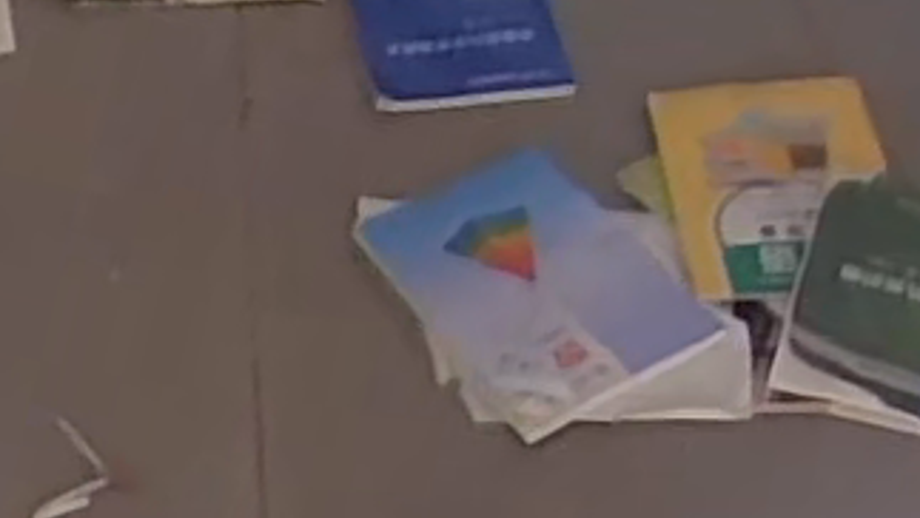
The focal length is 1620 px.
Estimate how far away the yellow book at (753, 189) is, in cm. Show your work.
Edges: (659, 165), (886, 165)
Actual size ≈ 20.8 cm
Size in the image = 886 - 659 = 227 px
Depth = focal length × actual size / size in the image = 1620 × 20.8 / 227 = 148.4 cm
